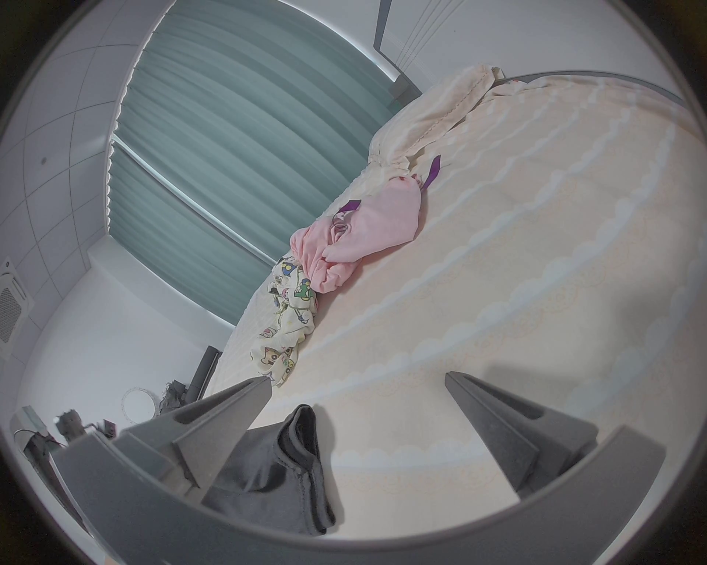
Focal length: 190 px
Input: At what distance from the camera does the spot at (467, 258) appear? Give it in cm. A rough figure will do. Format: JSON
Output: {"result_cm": 16}
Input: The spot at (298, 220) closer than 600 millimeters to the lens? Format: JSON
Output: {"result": false}
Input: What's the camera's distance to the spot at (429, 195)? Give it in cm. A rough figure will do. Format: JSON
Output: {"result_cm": 28}
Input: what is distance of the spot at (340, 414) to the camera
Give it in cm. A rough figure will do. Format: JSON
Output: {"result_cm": 17}
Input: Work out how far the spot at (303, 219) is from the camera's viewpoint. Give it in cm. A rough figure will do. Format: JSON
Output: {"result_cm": 156}
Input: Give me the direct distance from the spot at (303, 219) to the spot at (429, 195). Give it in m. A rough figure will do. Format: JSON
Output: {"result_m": 1.45}
